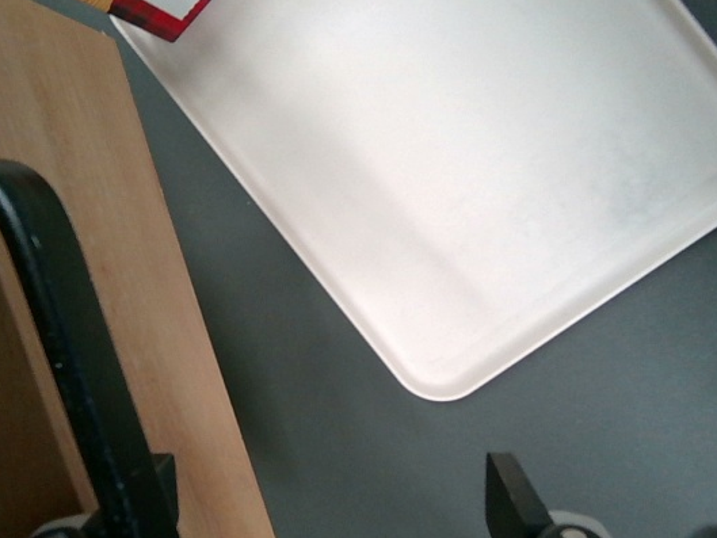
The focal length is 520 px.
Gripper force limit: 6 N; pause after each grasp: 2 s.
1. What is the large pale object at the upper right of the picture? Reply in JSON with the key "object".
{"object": "tray"}
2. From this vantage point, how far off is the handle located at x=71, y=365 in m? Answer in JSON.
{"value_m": 0.096}
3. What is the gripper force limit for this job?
The gripper force limit is 6 N.
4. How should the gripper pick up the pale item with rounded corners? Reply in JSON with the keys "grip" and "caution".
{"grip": "grasp it by the raised rim", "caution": "keep it level while lifting"}
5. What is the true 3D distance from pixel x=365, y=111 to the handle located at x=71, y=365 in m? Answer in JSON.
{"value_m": 0.283}
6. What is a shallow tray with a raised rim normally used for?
It is normally used for holding or carrying things together.
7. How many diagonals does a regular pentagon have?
A regular pentagon has five diagonals.
